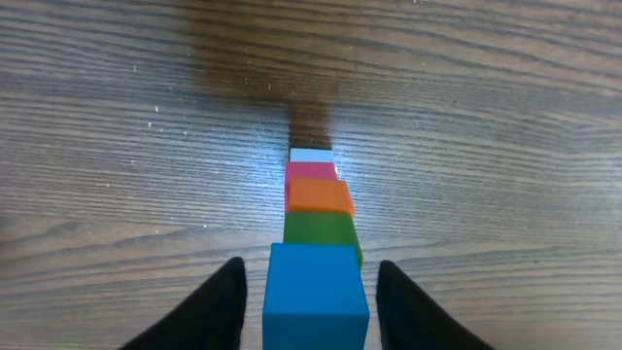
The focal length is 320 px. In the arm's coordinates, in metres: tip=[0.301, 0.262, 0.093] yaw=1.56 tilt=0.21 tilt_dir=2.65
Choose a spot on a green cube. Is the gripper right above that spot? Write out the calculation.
Green cube: pixel (312, 227)
Going straight down, the gripper lands at: (312, 272)
Error right in the image ≈ 0.000 m
Error up in the image ≈ 0.005 m
Image right, in the arm's axes = (cos(yaw), sin(yaw)) = (cos(1.56), sin(1.56)) = (0.011, 1.000)
Image up, in the arm's axes = (-sin(yaw), cos(yaw)) = (-1.000, 0.011)
Move = error right × image right + error up × image up = 0.000 × (0.011, 1.000) + 0.005 × (-1.000, 0.011) = (-0.005, 0.000) m
New position = tip + move = (0.301, 0.262) + (-0.005, 0.000) = (0.296, 0.262) m
Length of the move = √((-0.005)² + 0.000²) = 0.005 m
Lined up (within 0.02 m)? 0.005 < 0.02, so yes
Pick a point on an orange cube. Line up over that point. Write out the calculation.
Orange cube: pixel (318, 194)
Going straight down, the gripper lands at: (312, 272)
Error right in the image ≈ 0.003 m
Error up in the image ≈ 0.008 m
Image right, in the arm's axes = (cos(yaw), sin(yaw)) = (cos(1.56), sin(1.56)) = (0.011, 1.000)
Image up, in the arm's axes = (-sin(yaw), cos(yaw)) = (-1.000, 0.011)
Move = error right × image right + error up × image up = 0.003 × (0.011, 1.000) + 0.008 × (-1.000, 0.011) = (-0.008, 0.003) m
New position = tip + move = (0.301, 0.262) + (-0.008, 0.003) = (0.293, 0.265) m
Length of the move = √((-0.008)² + 0.003²) = 0.009 m
Lined up to begin with (within 0.02 m)? 0.009 < 0.02, so yes
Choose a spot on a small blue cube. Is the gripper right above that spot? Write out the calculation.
Small blue cube: pixel (316, 310)
Going straight down, the gripper lands at: (312, 272)
Error right in the image ≈ 0.000 m
Error up in the image ≈ 0.007 m (measured parallel to the ground, though from here the point appears below the landing spot)
Image right, in the arm's axes = (cos(yaw), sin(yaw)) = (cos(1.56), sin(1.56)) = (0.011, 1.000)
Image up, in the arm's axes = (-sin(yaw), cos(yaw)) = (-1.000, 0.011)
Move = error right × image right + error up × image up = 0.000 × (0.011, 1.000) + 0.007 × (-1.000, 0.011) = (-0.007, 0.000) m
New position = tip + move = (0.301, 0.262) + (-0.007, 0.000) = (0.294, 0.262) m
Length of the move = √((-0.007)² + 0.000²) = 0.007 m
Lined up (within 0.02 m)? 0.007 < 0.02, so yes
